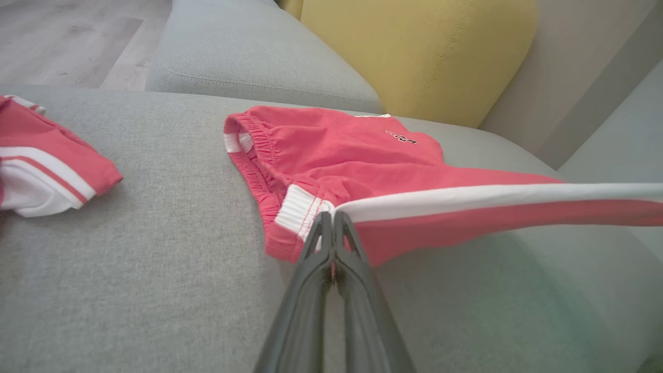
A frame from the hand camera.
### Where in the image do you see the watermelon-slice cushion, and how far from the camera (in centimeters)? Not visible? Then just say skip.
skip

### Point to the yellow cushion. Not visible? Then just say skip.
(414,52)

